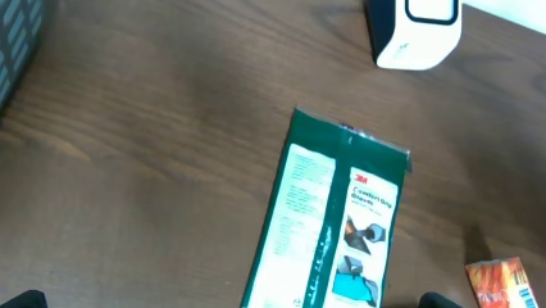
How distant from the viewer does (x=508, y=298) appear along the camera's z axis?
16.77 inches

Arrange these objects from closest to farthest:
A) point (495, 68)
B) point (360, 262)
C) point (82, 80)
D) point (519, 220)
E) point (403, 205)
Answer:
point (82, 80) → point (360, 262) → point (403, 205) → point (519, 220) → point (495, 68)

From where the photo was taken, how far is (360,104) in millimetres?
500

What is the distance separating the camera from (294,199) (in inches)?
16.55

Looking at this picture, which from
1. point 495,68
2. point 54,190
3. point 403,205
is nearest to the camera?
point 54,190

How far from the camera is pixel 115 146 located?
38.5 cm

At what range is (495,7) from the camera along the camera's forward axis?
2.035ft

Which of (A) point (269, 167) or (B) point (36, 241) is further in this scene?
(A) point (269, 167)

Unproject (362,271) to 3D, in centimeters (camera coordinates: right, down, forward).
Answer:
(8.7, 11.6, 41.9)

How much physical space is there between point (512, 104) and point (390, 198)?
0.825 feet

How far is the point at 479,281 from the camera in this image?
1.492 ft

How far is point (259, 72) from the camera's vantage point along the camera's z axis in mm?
467

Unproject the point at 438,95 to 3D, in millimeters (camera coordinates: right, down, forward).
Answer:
(205, -72, 546)

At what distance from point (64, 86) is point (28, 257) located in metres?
0.163

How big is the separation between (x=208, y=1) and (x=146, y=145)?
188mm

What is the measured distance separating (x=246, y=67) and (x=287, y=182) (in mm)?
137

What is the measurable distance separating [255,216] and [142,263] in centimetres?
11.7

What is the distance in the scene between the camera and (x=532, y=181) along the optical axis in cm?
55.2

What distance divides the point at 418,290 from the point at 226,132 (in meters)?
0.260

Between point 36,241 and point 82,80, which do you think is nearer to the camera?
point 36,241

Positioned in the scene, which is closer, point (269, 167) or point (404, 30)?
point (269, 167)

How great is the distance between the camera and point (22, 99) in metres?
0.369

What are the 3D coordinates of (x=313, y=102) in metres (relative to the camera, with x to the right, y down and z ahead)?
(0.044, -0.058, 0.478)
